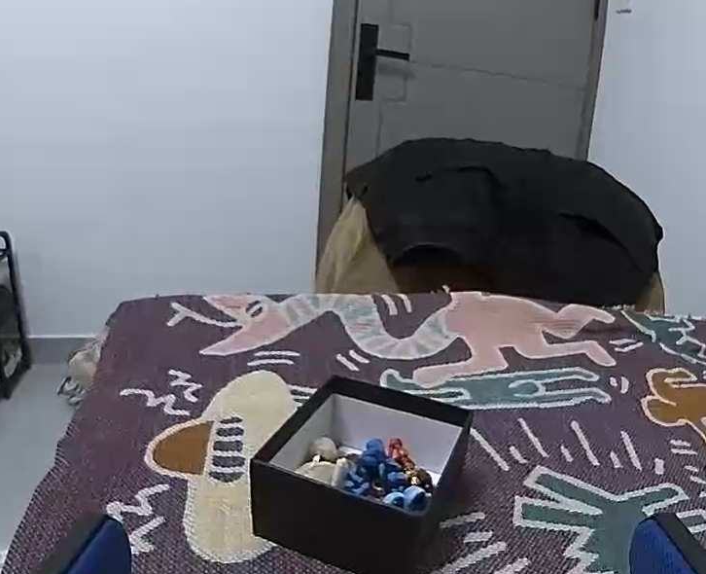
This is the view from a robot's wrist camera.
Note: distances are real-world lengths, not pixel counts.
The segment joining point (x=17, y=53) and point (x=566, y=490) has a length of 1.88 metres.
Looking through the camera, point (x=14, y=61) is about 1.56 metres away.
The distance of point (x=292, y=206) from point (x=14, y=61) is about 1.03 metres.
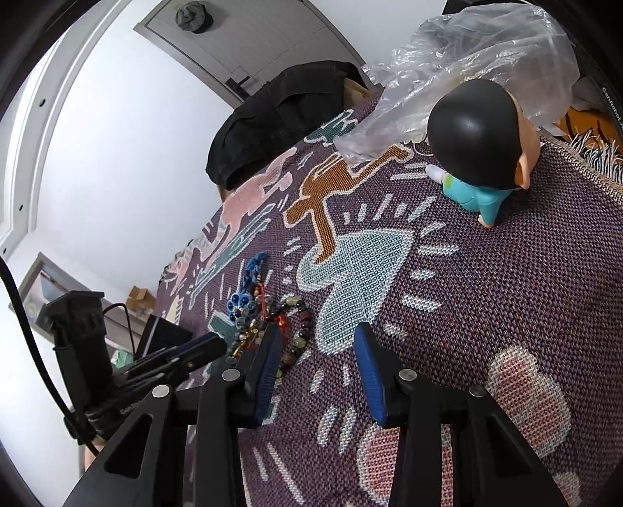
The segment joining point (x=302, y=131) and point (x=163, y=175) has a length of 1.53 metres.
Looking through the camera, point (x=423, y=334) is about 0.12 metres away.
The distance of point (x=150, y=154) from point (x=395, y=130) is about 1.89 metres.
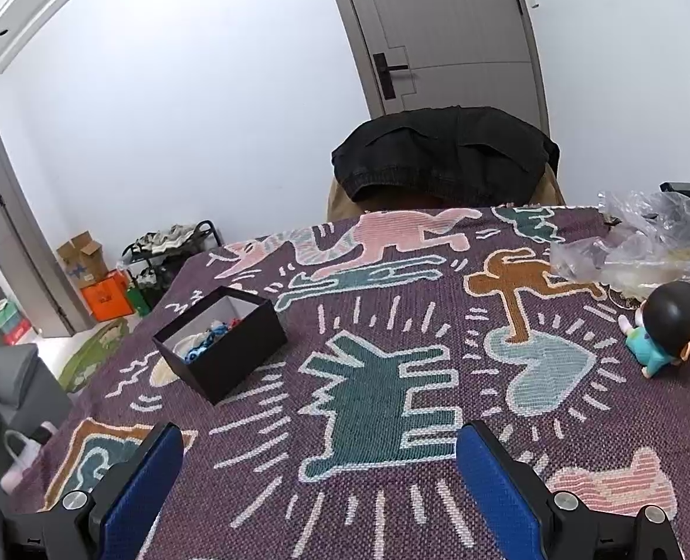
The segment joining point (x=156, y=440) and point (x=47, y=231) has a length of 3.15 metres.
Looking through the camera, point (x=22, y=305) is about 2.33 metres away.
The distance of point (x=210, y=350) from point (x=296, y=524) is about 0.19 metres.
